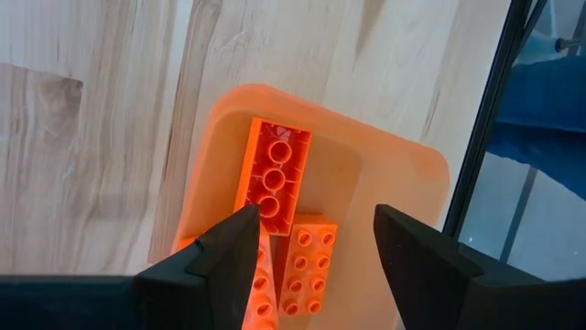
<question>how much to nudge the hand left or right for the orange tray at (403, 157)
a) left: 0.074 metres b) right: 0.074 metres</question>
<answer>b)</answer>
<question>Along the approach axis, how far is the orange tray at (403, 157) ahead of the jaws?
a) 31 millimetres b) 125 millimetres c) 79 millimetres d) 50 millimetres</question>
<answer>b)</answer>
